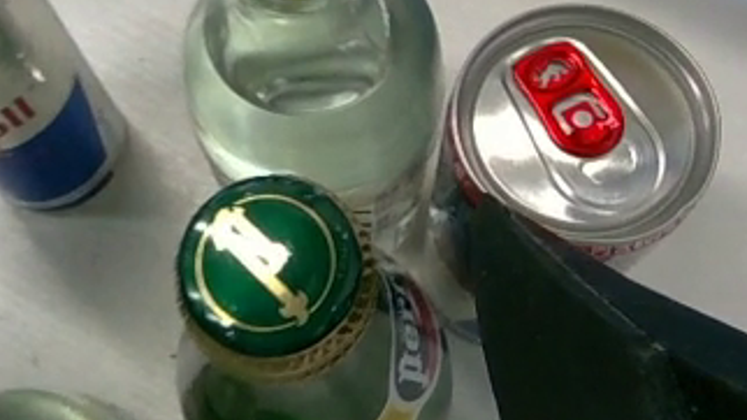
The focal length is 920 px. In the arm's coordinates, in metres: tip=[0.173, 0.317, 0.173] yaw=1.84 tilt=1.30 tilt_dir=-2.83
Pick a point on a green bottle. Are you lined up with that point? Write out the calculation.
Green bottle: pixel (270, 326)
Spot straight below the gripper: (218, 224)
Gap right in the image ~ 0.012 m
Gap up in the image ~ -0.022 m
Image right, in the arm's axes = (cos(yaw), sin(yaw)) = (cos(1.84), sin(1.84)) = (-0.266, 0.964)
Image up, in the arm's axes = (-sin(yaw), cos(yaw)) = (-0.964, -0.266)
Move = gap right * image right + gap up * image up = 0.012 * (-0.266, 0.964) + (-0.022) * (-0.964, -0.266) = (0.018, 0.017) m
Goal = tip + move = (0.173, 0.317) + (0.018, 0.017) = (0.191, 0.334) m
Distance to move = sqrt(0.018**2 + 0.017**2) = 0.025 m
Lined up (within 0.02 m)? 0.025 >= 0.02, so no
